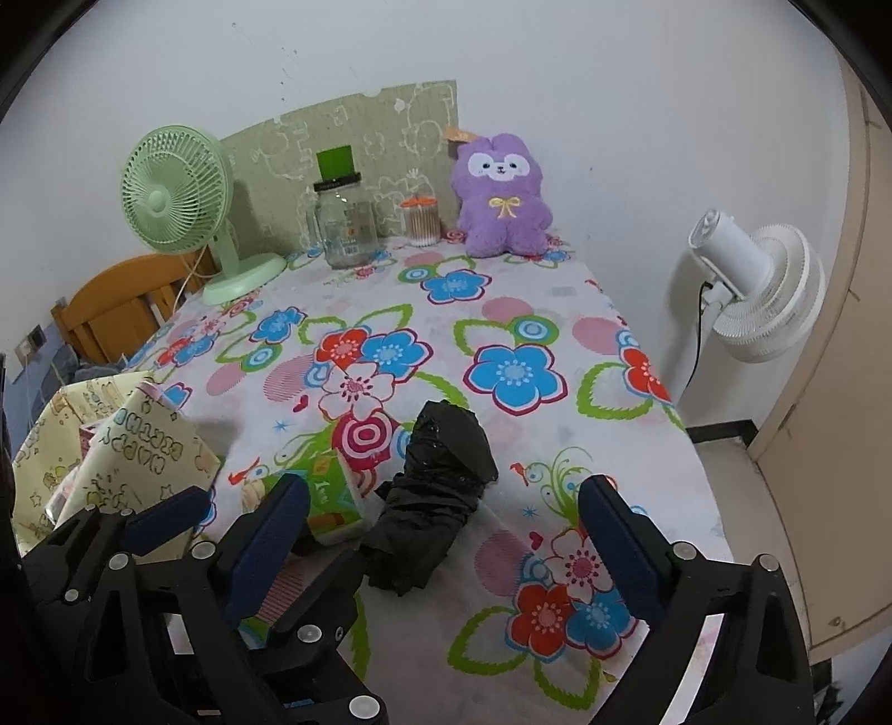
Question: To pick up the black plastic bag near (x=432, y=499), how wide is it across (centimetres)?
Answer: I'd put it at 4.3 cm.

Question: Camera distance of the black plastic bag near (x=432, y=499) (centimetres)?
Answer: Its depth is about 16.3 cm.

